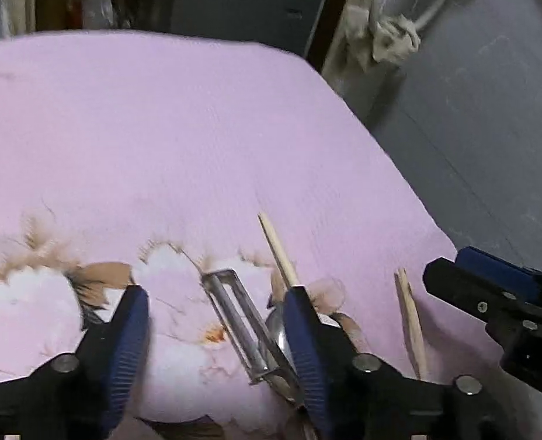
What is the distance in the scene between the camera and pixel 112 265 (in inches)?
5.86

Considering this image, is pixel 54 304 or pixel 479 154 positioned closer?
pixel 54 304

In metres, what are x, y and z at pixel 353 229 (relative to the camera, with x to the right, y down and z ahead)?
(0.051, 0.006, 0.221)

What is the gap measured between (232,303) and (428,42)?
78.3cm

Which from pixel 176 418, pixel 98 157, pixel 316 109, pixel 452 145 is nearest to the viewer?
pixel 176 418

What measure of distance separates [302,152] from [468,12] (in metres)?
0.629

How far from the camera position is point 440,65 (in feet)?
2.225

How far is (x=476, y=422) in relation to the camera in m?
0.060

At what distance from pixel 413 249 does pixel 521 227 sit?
50.1cm

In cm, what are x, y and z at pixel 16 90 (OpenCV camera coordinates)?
(-17.8, -9.2, 19.6)

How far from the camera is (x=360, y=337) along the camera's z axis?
0.168 m

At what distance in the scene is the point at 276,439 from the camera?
121 mm

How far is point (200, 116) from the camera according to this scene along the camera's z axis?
246mm

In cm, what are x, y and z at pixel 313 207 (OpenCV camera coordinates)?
(2.7, -0.8, 22.1)

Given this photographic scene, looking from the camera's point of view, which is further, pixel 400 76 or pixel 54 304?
pixel 400 76

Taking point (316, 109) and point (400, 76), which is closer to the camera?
point (316, 109)

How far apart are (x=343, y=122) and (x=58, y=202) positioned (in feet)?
0.805

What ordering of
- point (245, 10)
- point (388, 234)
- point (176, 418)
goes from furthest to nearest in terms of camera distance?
point (245, 10) > point (388, 234) > point (176, 418)

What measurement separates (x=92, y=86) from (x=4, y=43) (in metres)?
0.127

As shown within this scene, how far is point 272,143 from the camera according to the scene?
252mm

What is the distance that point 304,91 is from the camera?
329 millimetres

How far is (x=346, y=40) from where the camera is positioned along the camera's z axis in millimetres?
753

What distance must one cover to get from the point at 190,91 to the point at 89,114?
3.35 inches
